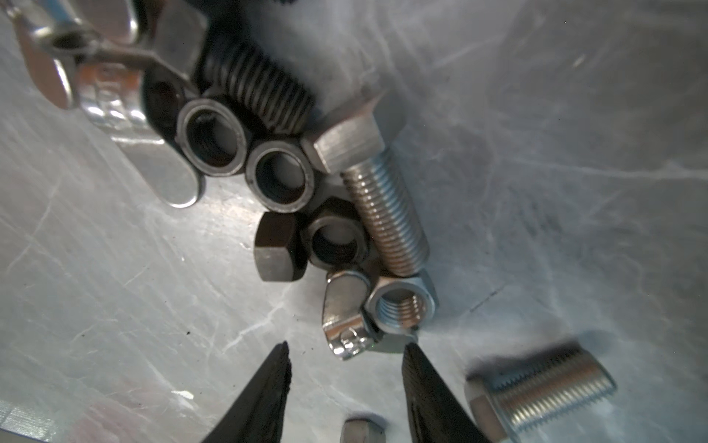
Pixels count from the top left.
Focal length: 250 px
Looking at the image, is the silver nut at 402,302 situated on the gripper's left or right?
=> right
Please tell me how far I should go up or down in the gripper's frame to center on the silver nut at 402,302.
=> Shift 0.021 metres up.
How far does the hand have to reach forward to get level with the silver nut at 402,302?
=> Around 0.005 metres to go.
